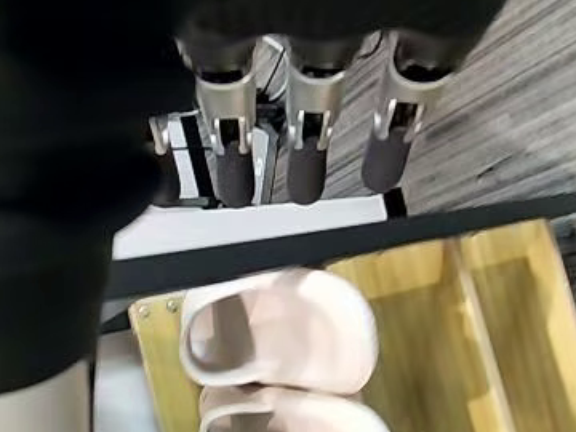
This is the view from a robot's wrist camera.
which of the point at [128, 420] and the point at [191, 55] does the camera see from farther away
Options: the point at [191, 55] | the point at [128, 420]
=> the point at [128, 420]
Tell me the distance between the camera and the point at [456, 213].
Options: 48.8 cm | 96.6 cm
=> 48.8 cm
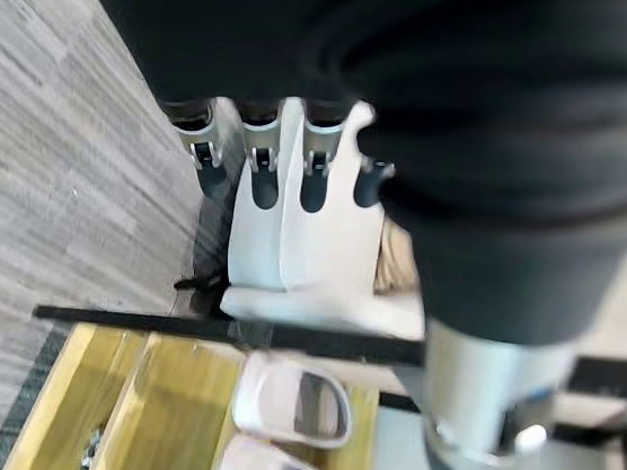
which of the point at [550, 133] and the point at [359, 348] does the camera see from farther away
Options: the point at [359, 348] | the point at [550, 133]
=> the point at [359, 348]
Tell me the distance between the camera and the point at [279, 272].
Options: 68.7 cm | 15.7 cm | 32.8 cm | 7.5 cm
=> 68.7 cm
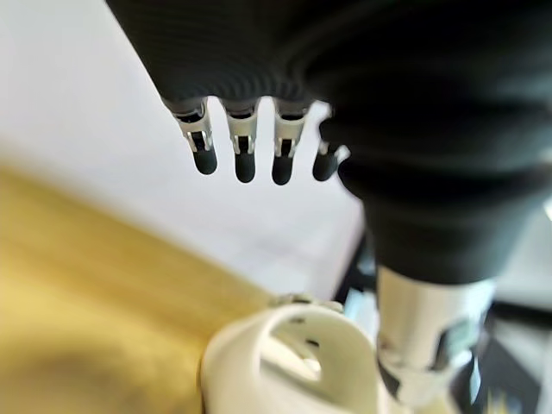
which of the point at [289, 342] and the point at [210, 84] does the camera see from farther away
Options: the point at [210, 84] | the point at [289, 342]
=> the point at [289, 342]
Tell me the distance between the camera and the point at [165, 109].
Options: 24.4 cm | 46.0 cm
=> 24.4 cm
